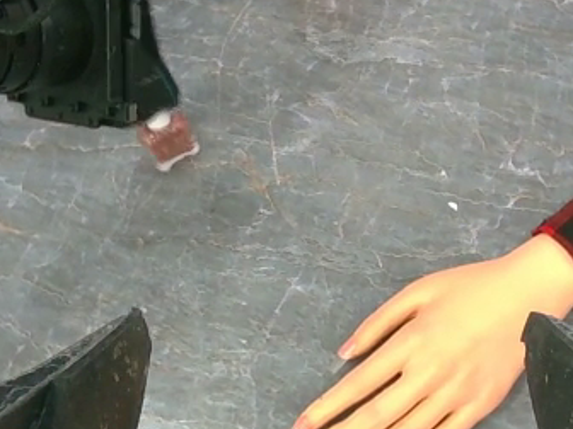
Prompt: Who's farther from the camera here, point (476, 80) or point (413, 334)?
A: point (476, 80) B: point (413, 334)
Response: A: point (476, 80)

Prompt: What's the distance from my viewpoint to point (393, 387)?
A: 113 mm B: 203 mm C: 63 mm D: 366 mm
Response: D: 366 mm

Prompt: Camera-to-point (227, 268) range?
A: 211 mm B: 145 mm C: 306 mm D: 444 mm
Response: D: 444 mm

